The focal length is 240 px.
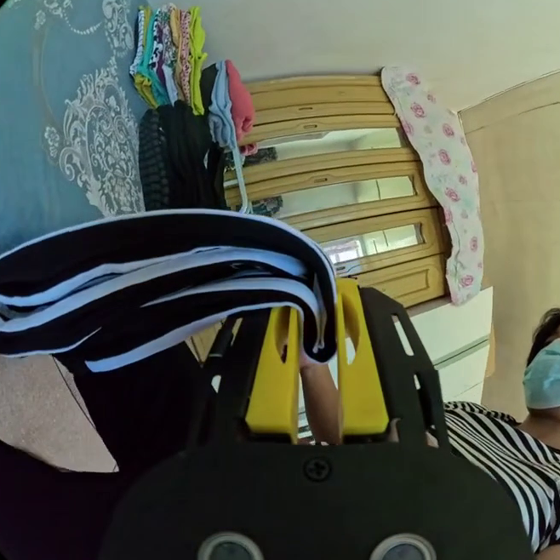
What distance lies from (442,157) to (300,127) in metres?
1.342

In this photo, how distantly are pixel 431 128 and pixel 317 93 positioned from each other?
1102mm

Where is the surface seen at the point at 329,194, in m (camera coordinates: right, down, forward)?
(0.411, -0.737, 1.951)

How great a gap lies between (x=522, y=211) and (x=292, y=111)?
2818mm

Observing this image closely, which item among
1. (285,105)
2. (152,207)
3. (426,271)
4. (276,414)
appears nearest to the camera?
(276,414)

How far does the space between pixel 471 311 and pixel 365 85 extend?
2.634 m

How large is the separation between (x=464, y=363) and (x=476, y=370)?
0.377 m

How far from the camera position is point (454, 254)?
1.897 meters

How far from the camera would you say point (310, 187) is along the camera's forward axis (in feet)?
6.182

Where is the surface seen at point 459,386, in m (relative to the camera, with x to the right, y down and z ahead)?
(2.407, 1.469, 2.456)

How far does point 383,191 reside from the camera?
6.303ft

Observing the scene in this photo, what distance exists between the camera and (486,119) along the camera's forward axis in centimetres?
193.7

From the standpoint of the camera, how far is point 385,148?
1.787m

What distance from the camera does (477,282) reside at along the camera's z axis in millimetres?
1979

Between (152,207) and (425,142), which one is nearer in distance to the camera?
(152,207)

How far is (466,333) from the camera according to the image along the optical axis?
7.323 feet

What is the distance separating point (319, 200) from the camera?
6.441ft

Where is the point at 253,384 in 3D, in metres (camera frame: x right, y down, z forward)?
(-0.010, 0.034, 0.074)

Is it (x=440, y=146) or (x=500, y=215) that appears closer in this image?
(x=440, y=146)

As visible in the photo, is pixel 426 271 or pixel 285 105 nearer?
pixel 285 105

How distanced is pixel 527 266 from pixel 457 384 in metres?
1.811

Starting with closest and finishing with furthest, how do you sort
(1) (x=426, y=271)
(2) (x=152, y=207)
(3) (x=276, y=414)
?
(3) (x=276, y=414) → (2) (x=152, y=207) → (1) (x=426, y=271)

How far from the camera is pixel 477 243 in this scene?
6.171 ft
